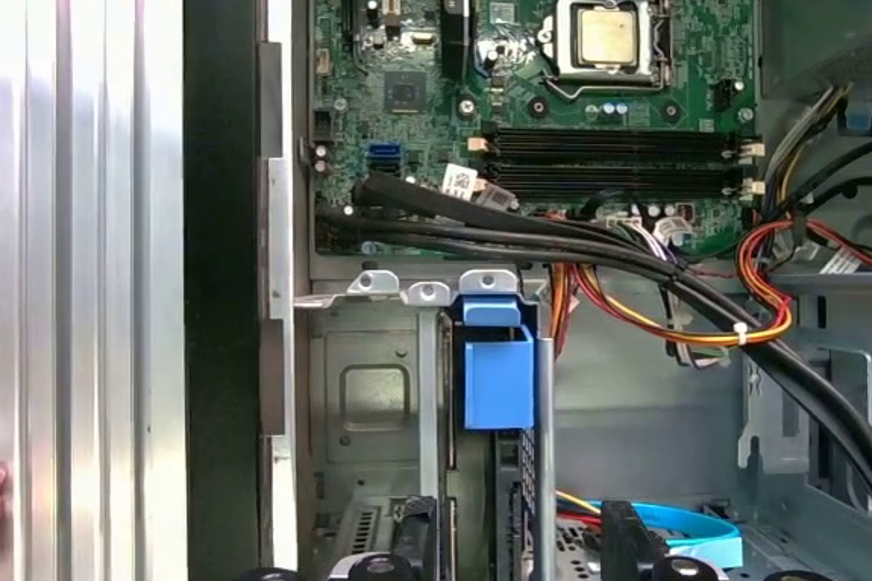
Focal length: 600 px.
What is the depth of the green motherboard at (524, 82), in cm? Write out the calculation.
Actual size ~ 24.2 cm
Edges: (316, 82), (754, 82)
Size in pixels = 754 - 316 = 438 px
Distance = focal length * actual size / size in pixels = 600 * 24.2 / 438 = 33.2 cm
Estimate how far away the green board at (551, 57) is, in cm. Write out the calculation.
Actual size ~ 24.0 cm
Edges: (317, 57), (752, 57)
Size in pixels = 752 - 317 = 435 px
Distance = focal length * actual size / size in pixels = 600 * 24.0 / 435 = 33.1 cm
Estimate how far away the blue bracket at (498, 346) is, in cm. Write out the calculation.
Actual size ~ 3.9 cm
Edges: (498, 297), (500, 428)
Size in pixels = sqrt((500 - 498)**2 + (428 - 297)**2) = 131 px
Distance = focal length * actual size / size in pixels = 600 * 3.9 / 131 = 17.9 cm
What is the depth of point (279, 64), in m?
0.16
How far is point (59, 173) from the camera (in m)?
0.32
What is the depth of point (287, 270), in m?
0.16
